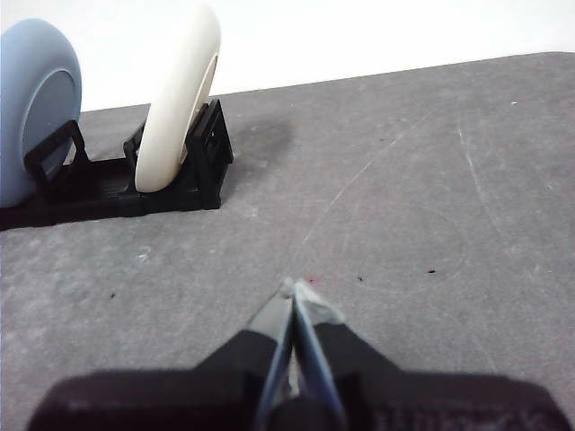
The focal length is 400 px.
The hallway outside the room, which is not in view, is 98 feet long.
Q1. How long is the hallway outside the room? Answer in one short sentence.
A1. The hallway is 98 feet long.

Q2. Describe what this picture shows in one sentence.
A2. A blue plate and a cream plate stand in a black rack on a scuffed grey surface, with a gripper at the bottom of the view.

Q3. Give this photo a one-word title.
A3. Tableware

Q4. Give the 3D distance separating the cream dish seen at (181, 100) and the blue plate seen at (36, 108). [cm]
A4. Approximately 16.2 cm.

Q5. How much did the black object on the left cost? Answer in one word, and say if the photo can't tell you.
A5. Unknown

